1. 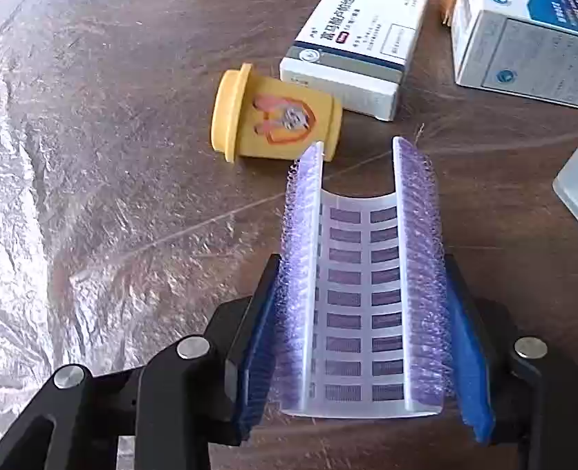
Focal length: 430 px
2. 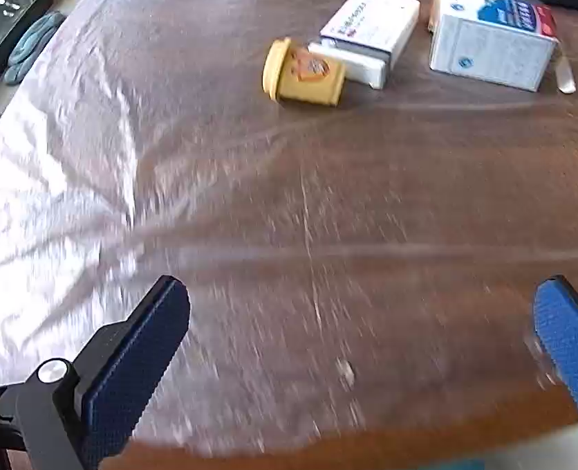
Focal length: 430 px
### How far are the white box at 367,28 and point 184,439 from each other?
About 0.257 metres.

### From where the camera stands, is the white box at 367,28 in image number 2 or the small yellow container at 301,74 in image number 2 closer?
The small yellow container.

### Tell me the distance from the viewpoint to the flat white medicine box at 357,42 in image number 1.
About 0.168 metres.

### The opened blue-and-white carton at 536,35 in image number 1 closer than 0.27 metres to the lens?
Yes.

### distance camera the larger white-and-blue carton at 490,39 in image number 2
About 0.218 metres.

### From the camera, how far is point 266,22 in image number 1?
About 0.203 metres.

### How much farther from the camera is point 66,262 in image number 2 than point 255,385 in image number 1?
0.116 metres.

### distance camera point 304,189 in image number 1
About 0.111 metres.

